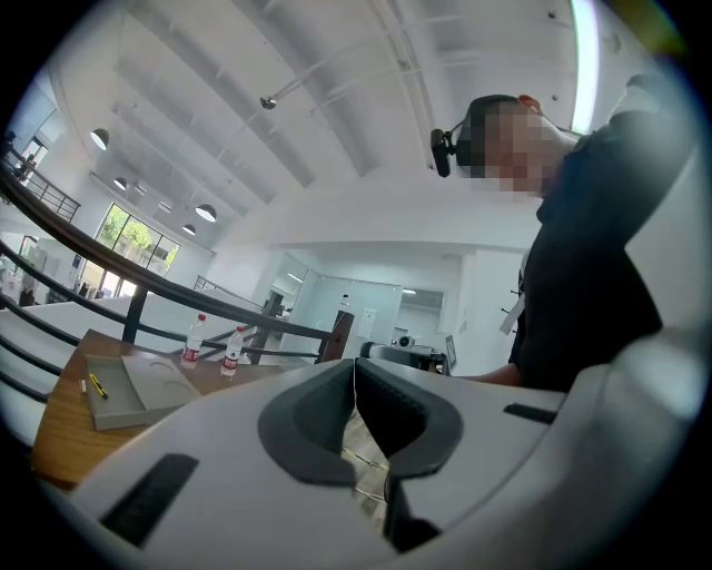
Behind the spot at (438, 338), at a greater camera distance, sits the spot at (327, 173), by 2.9 m.
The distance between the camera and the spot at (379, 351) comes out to 0.2 m.
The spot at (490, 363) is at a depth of 1.1 m.
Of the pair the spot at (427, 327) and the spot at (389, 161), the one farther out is the spot at (427, 327).
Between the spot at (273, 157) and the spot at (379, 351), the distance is 4.2 m.
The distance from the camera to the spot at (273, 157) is 2.9 m.
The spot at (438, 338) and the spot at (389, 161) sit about 3.1 m from each other.
